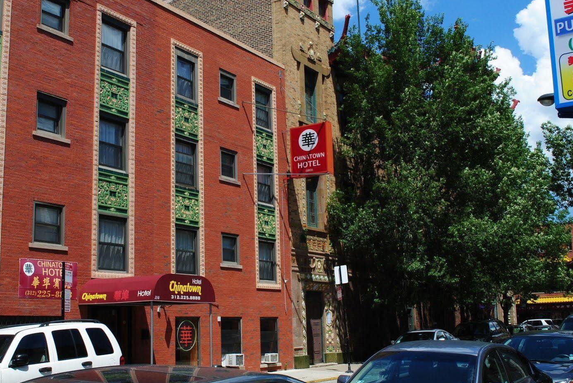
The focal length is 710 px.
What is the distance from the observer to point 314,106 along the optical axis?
31.4 metres

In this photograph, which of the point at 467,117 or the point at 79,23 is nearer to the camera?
the point at 79,23

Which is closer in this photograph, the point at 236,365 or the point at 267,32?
the point at 236,365

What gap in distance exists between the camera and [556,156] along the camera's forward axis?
34.6 m

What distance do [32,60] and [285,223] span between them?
40.6 feet

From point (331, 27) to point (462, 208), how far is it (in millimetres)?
10873

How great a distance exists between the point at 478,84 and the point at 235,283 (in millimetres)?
13278

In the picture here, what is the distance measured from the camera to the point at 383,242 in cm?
2852

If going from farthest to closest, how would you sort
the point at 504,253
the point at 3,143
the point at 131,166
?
1. the point at 504,253
2. the point at 131,166
3. the point at 3,143

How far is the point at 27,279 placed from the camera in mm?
17605

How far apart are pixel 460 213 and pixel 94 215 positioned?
591 inches

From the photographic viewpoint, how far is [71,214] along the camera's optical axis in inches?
757

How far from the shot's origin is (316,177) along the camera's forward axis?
30.5m

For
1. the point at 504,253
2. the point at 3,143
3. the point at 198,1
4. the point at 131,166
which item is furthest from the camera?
the point at 198,1

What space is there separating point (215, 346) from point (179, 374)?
19660 mm

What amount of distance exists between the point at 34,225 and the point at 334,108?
1702 centimetres

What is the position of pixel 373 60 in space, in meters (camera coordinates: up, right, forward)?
(5.51, 3.63, 29.85)

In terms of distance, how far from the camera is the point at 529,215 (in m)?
29.3

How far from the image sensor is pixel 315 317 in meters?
29.4

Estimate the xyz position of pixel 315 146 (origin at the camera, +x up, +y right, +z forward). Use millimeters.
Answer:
(1733, 1088, 27261)

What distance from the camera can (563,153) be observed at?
34.2m

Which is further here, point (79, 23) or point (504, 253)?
point (504, 253)

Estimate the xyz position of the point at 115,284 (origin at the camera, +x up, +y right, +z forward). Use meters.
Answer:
(-2.46, -4.53, 18.50)
